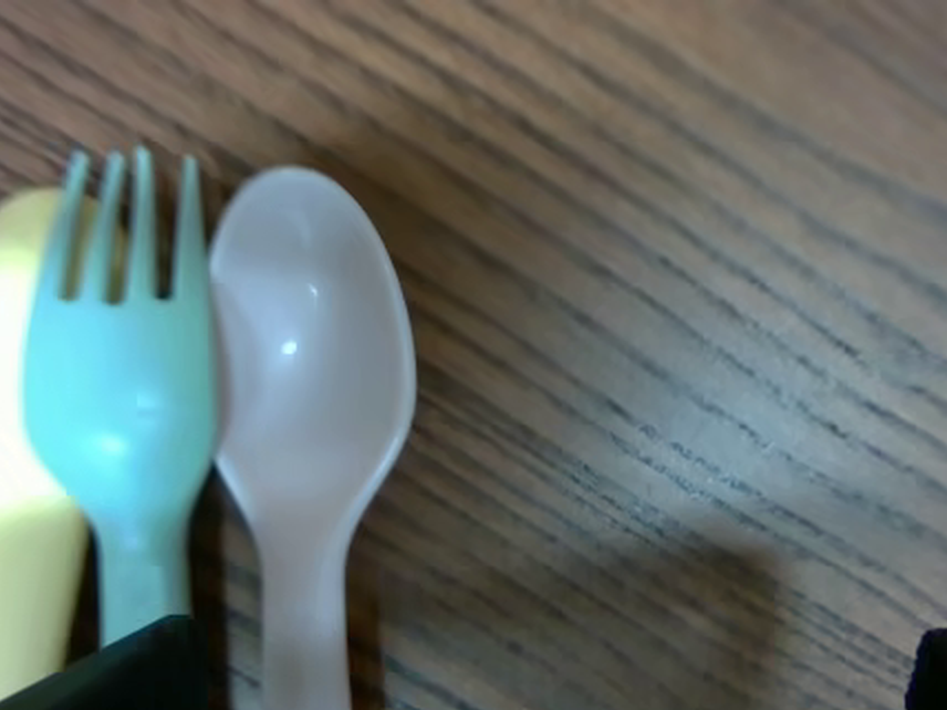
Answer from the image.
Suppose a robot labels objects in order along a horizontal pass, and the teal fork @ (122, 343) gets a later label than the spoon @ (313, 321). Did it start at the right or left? right
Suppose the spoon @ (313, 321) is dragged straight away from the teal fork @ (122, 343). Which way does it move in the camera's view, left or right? right
